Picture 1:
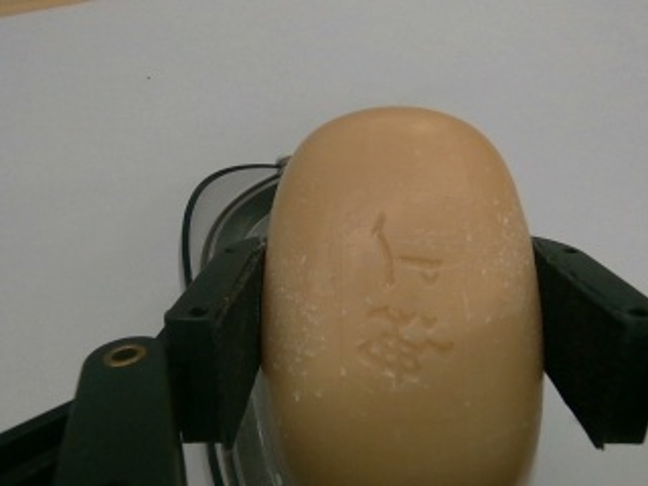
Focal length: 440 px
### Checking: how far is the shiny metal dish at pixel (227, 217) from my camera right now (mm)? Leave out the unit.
157

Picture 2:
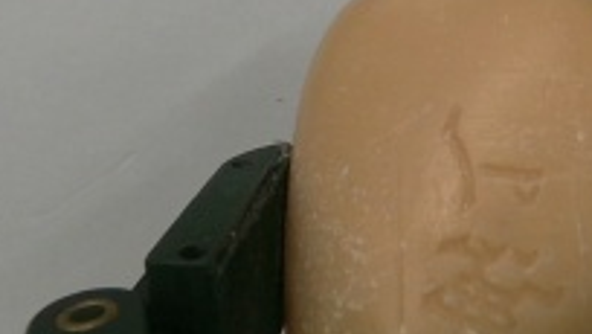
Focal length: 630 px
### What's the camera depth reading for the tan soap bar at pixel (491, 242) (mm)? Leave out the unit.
71

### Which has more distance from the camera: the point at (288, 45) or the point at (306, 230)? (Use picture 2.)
point at (288, 45)

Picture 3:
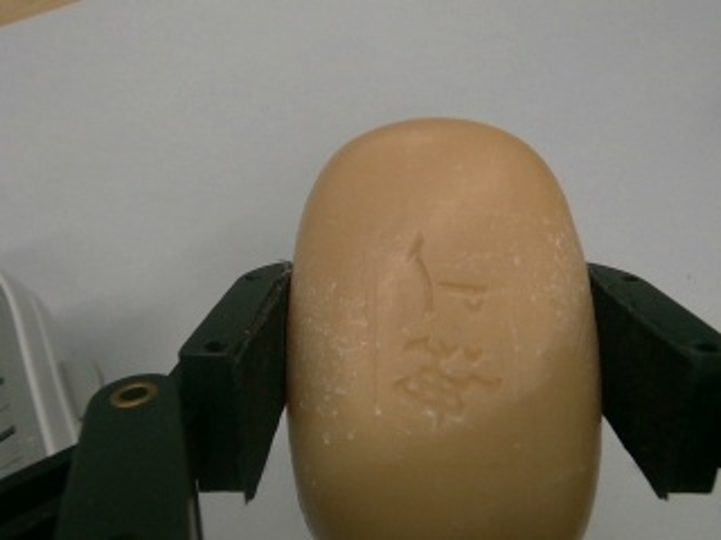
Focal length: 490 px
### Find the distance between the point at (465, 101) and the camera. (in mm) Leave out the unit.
257

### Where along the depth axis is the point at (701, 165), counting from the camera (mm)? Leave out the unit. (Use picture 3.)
233

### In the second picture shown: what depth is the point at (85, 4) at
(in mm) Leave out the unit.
178

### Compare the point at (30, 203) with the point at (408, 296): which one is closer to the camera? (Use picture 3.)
point at (408, 296)

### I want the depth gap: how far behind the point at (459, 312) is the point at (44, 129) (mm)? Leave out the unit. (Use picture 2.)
94

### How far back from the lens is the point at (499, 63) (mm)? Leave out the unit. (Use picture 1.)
243

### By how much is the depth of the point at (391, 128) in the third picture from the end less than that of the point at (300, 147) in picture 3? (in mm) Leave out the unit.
153

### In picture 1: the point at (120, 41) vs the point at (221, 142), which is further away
point at (120, 41)

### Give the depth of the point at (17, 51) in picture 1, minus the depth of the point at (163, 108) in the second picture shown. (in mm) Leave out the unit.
95

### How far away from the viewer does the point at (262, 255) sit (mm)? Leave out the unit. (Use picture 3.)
214

